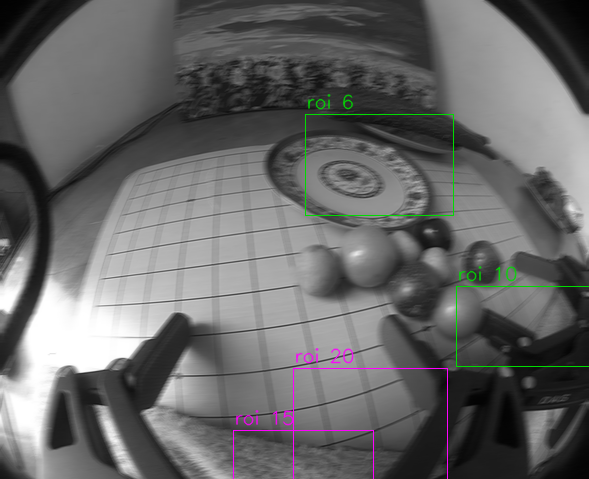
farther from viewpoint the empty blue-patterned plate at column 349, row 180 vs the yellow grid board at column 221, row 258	empty blue-patterned plate
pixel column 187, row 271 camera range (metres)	0.134
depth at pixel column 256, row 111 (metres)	0.319
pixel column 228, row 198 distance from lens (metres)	0.175
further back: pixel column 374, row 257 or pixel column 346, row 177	pixel column 346, row 177
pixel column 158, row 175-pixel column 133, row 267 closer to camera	pixel column 133, row 267
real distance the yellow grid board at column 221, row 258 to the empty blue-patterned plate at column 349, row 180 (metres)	0.125
